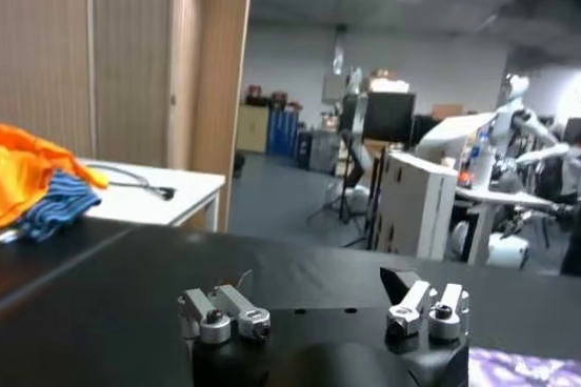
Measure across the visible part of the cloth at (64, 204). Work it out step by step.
True size ≈ 13.5 cm
Endpoints: (38, 240), (82, 180)
Size in the image = √((82 - 38)² + (240 - 180)²) = 74 px
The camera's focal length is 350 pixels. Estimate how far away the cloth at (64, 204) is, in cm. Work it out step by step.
Depth = focal length · true size / size in the image = 350 · 13.5 / 74 = 63.9 cm
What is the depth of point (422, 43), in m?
6.463
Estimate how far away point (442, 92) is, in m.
6.572
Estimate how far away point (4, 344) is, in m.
0.333
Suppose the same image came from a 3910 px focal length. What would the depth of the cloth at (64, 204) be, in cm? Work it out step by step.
Depth = focal length · true size / size in the image = 3910 · 13.5 / 74 = 713.3 cm
